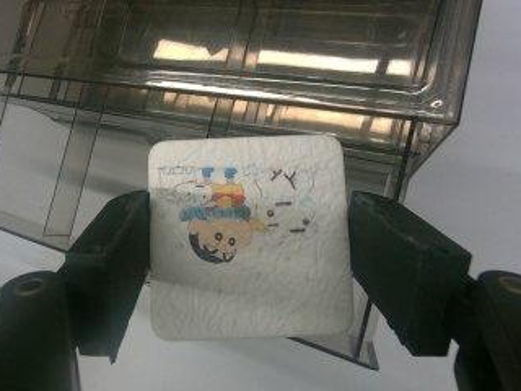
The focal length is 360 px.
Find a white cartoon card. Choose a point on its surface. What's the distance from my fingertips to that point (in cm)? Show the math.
Where the fingertips would meet: at (245, 215), depth ≈ 11.2 cm
White cartoon card: at (253, 281), depth ≈ 8.5 cm
Ahead = object depth - fingertip depth = 8.5 - 11.2 = -2.7 cm
Right of the fingertips ≈ 0.0 cm
Down from the fingertips ≈ 1.4 cm
Straight-line distance = √(ahead² + right² + down²) = √((-2.7)² + 0.0² + 1.4²) = 3.0 cm
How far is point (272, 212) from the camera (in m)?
0.09
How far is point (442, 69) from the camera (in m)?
0.10
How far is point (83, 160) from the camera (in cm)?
18.2
